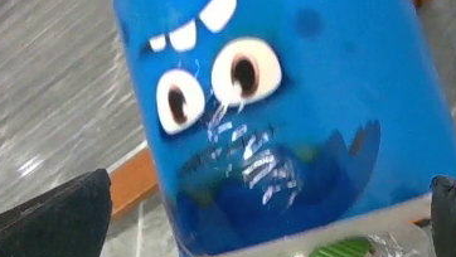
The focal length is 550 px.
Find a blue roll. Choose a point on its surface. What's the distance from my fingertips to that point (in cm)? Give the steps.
Where the fingertips would meet: pixel (265, 186), depth ≈ 14.9 cm
Blue roll: pixel (301, 131), depth ≈ 15.3 cm
Forward = object depth - fingertip depth = 15.3 - 14.9 = 0.4 cm
Right of the fingertips ≈ 1.0 cm
Down from the fingertips ≈ -1.5 cm
Distance = sqrt(forward^2 + right^2 + down^2) = sqrt(0.4^2 + 1.0^2 + (-1.5)^2) = 1.8 cm
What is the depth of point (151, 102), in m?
0.17
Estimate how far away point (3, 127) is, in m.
0.34
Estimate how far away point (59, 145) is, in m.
0.33
